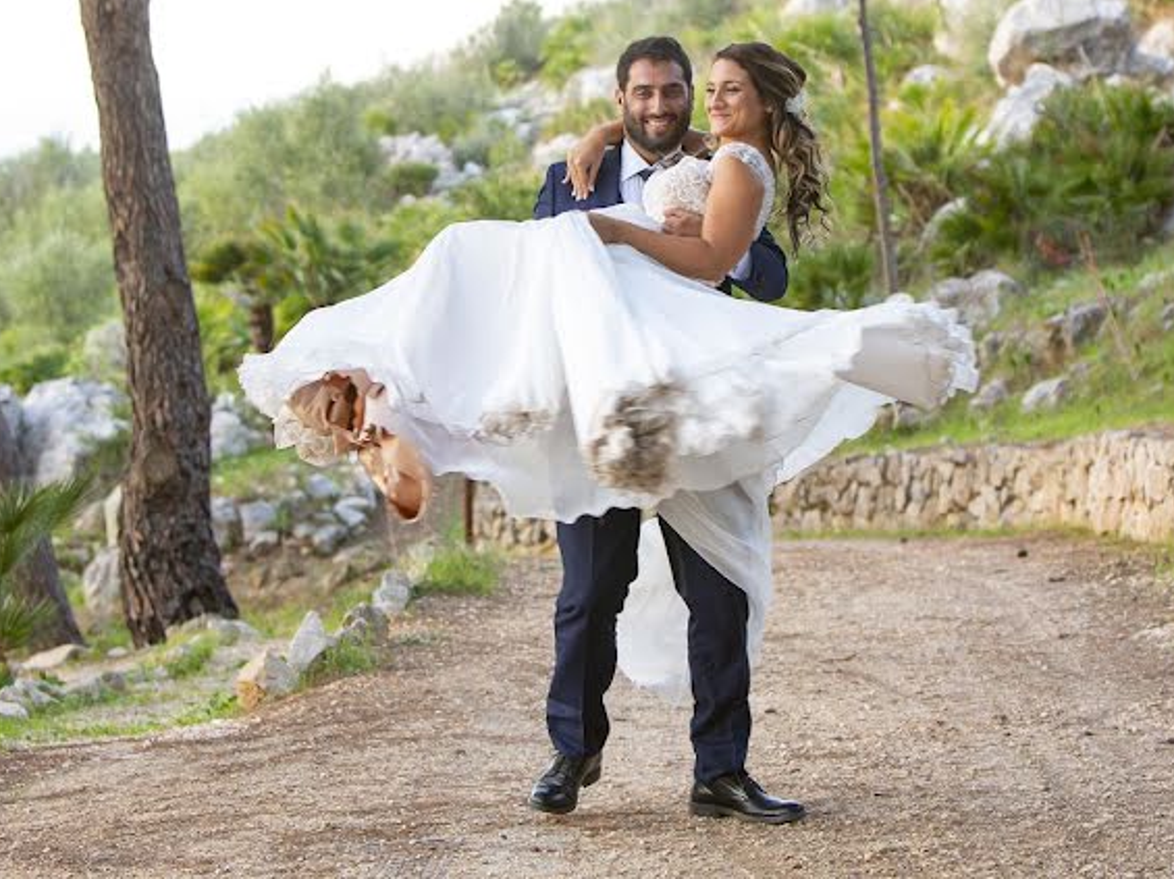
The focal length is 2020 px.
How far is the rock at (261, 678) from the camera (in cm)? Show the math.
Edge pixels: (236, 698), (296, 672)
Physical span: about 26.4 cm
Span in pixels = sqrt((296 - 236)^2 + (698 - 672)^2) = 65 px
Distance from the camera = focal length * physical span / span in pixels = 2020 * 26.4 / 65 = 820.4 cm
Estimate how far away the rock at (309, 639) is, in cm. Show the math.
Edge pixels: (325, 623), (287, 664)
Physical span: about 23.5 cm
Span in pixels = sqrt((325 - 287)^2 + (664 - 623)^2) = 56 px
Distance from the camera = focal length * physical span / span in pixels = 2020 * 23.5 / 56 = 847.7 cm
